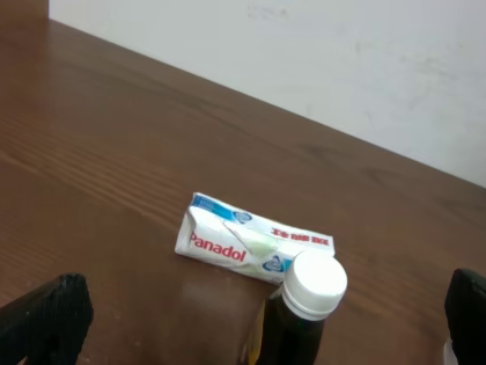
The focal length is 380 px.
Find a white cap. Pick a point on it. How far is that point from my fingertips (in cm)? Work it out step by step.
Where the fingertips would meet: pixel (256, 290), depth ≈ 9.5 cm
White cap: pixel (303, 300), depth ≈ 18.2 cm
Forward = object depth - fingertip depth = 18.2 - 9.5 = 8.7 cm
Right of the fingertips ≈ 2.2 cm
Down from the fingertips ≈ 3.5 cm
Total distance = √(forward² + right² + down²) = √(8.7² + 2.2² + 3.5²) = 9.6 cm
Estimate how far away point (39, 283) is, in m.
0.261
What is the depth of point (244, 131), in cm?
53.4
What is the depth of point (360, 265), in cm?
37.0
